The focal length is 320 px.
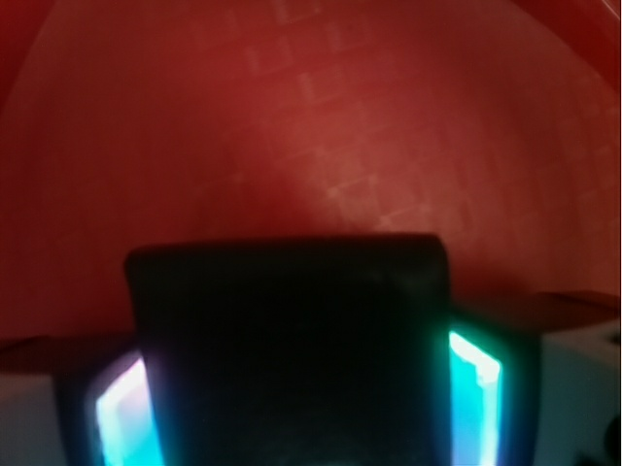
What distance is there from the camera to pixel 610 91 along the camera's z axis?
0.070m

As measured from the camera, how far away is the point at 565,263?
75 mm

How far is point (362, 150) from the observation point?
0.073m

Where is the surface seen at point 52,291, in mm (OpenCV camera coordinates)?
(-59, 13, 75)

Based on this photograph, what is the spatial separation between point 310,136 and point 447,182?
3.3cm

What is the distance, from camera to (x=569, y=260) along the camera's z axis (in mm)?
75

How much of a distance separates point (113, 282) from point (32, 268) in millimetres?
21

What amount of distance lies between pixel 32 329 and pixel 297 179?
7.6 cm

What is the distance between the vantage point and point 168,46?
7.0cm

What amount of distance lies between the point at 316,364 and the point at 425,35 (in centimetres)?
7.5

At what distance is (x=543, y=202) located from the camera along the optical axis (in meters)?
0.074

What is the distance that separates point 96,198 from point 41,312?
32 mm

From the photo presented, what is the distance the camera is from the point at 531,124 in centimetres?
7.2

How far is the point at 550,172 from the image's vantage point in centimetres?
7.3

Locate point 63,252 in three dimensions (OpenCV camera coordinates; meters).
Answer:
(-0.056, 0.004, 0.074)

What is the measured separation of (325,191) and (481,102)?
0.137 ft

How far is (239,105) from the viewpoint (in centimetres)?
7.1

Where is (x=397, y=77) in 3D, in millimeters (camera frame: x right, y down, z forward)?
(23, -36, 71)
